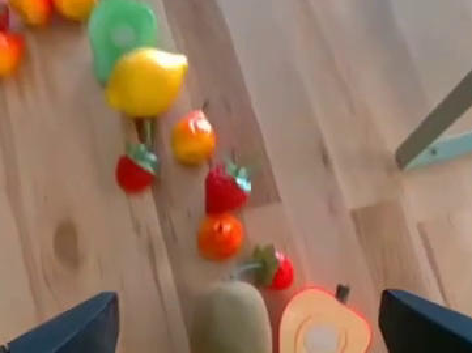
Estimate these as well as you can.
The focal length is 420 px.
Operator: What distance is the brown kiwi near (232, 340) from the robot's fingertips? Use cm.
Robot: Around 13.5 centimetres, I'd say.
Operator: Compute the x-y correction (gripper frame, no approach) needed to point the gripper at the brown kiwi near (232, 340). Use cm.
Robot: It's 0.3 centimetres left and 8.4 centimetres down.
